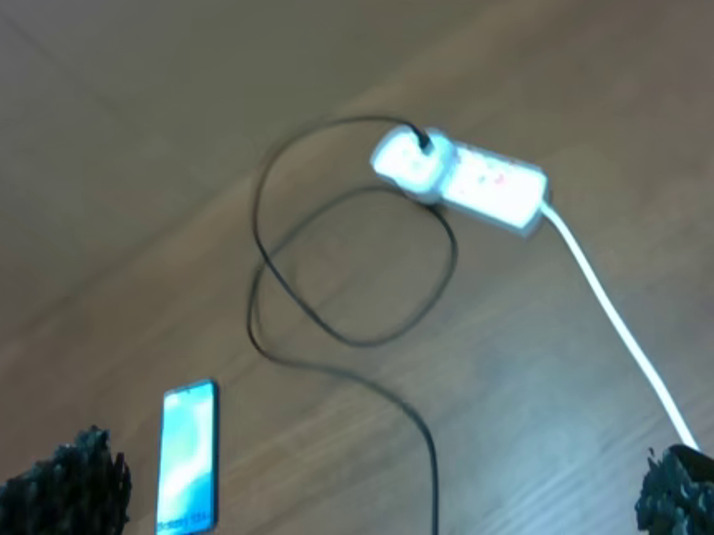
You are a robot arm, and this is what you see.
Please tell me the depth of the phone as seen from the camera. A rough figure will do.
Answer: 560 millimeters.
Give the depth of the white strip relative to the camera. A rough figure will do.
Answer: 528 millimeters.
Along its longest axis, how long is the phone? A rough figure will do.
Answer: 156 millimeters.
